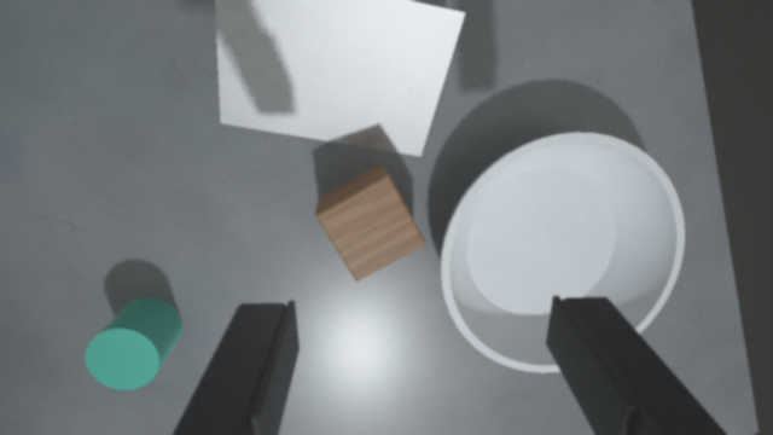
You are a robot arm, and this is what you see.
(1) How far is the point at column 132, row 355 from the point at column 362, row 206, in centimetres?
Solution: 10.1 cm
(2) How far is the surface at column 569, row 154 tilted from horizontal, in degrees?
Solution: 53 deg
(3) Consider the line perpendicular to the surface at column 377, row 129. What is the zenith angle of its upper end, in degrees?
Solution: 28 deg
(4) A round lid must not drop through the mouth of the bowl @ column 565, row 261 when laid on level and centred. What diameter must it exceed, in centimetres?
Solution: 9.1 cm
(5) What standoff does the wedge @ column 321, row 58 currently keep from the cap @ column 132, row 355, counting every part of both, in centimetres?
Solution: 7.8 cm
